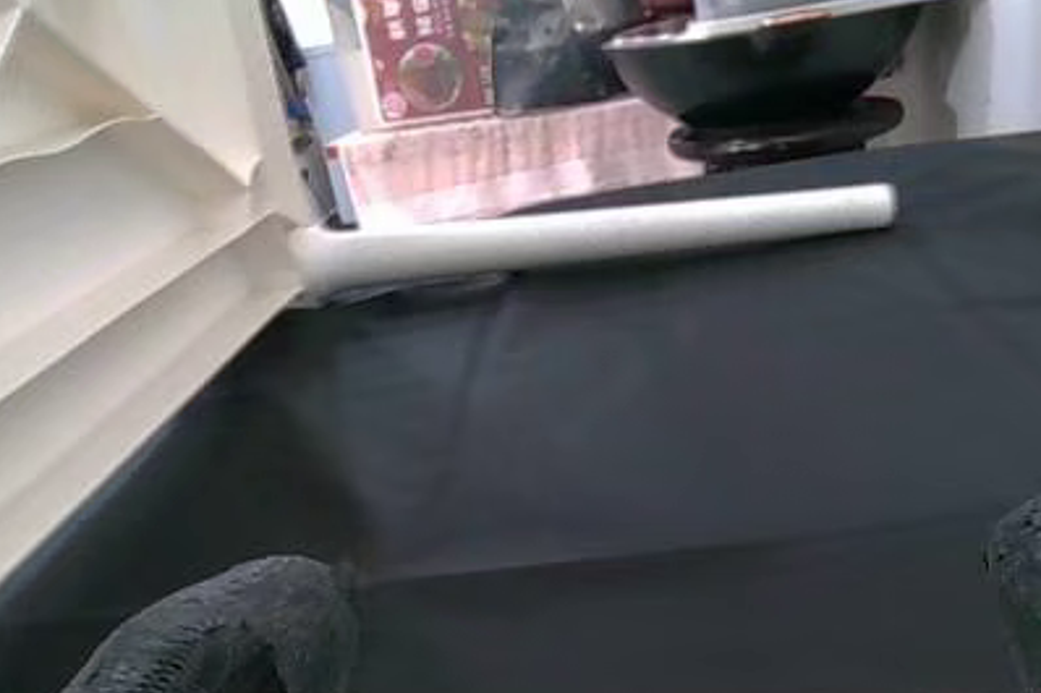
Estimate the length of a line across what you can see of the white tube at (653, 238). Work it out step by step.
Real span ≈ 36.7 cm
Opposite edges: (303, 265), (892, 220)
Span in the image = √((892 − 303)² + (265 − 220)²) = 591 px
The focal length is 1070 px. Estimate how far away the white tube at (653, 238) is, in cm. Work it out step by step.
Distance = focal length × real span / span in the image = 1070 × 36.7 / 591 = 66.4 cm
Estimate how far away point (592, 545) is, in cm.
36.2
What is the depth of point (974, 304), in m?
0.516
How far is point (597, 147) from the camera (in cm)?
150.7
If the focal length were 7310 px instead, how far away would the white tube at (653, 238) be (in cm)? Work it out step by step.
Distance = focal length × real span / span in the image = 7310 × 36.7 / 591 = 453.9 cm
